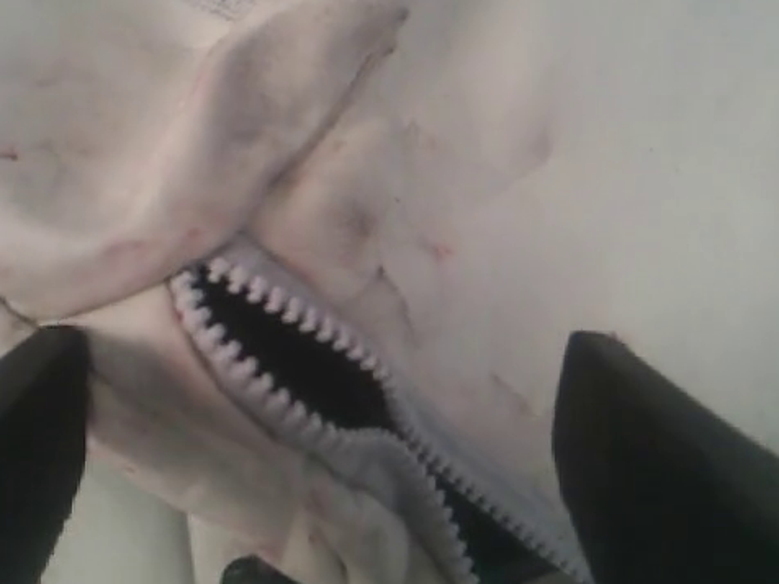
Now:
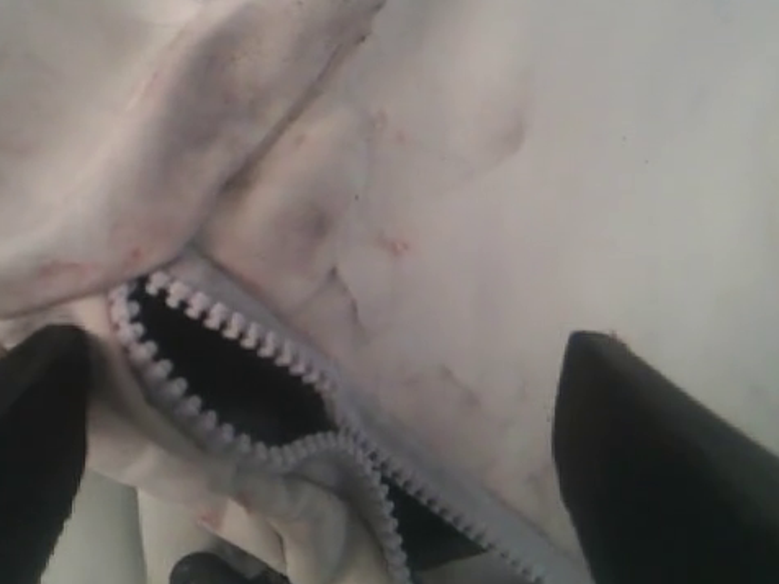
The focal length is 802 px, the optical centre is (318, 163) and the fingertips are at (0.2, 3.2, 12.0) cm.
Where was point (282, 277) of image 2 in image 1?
[333, 270]
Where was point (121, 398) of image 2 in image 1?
[187, 392]
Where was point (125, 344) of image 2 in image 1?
[190, 331]
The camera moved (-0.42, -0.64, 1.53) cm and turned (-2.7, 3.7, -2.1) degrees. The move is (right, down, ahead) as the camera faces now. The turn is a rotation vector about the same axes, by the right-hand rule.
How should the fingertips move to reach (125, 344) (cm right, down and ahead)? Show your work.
In image 1: (190, 331)
Lens distortion: small
Corrected for the turn = (190, 331) rotated by (2.7, -3.7, 2.1) degrees = (132, 288)
Disparity in y = 288 - 344 = -56 px
Pixels from centre = 288 - 163 = 125 px
Depth = (focal length * move down - pixels from centre * move ahead) / disparity = (802 * (-0.64) - 125 * 1.53) / (-56) = (-513.28 - 191.25) / (-56) = -704.53 / (-56) = 12.6 cm
Right of the camera = (x - centre x) * depth / focal length = (125 - 318) * 12.6 / 802 = -3.0 cm
Down from the camera = (y - centre y) * depth / focal length = (344 - 163) * 12.6 / 802 = 2.8 cm
Offset = (right, down, depth) - fingertips = (-3.0, 2.8, 12.6) - (0.2, 3.2, 12.0) = (-3.2, -0.4, 0.6) cm
Would the fingertips close on that exact spot? maybe
